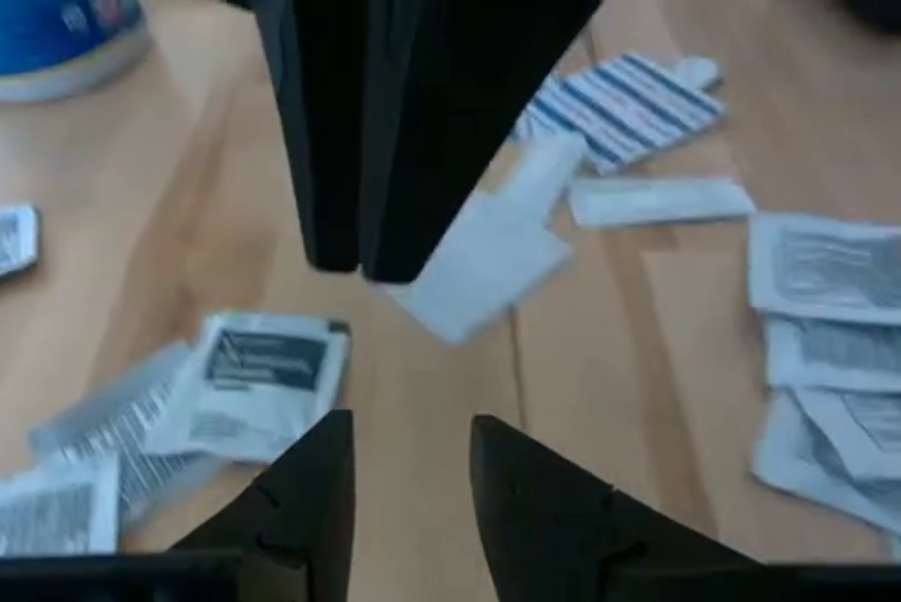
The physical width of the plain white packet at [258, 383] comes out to 52 millimetres.
